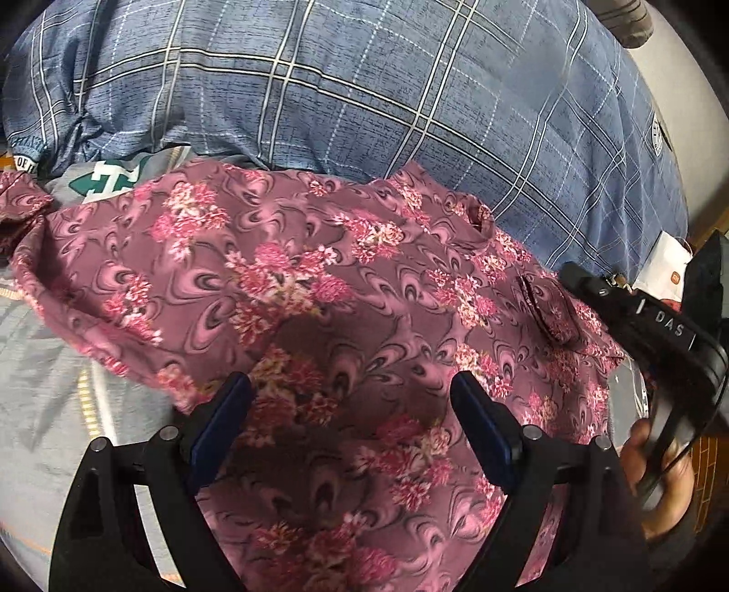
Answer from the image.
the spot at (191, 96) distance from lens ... 17.0 cm
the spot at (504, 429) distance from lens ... 7.3 cm
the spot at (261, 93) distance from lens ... 19.6 cm
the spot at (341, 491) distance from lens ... 12.4 cm
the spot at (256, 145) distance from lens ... 24.1 cm
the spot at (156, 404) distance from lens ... 10.6 cm
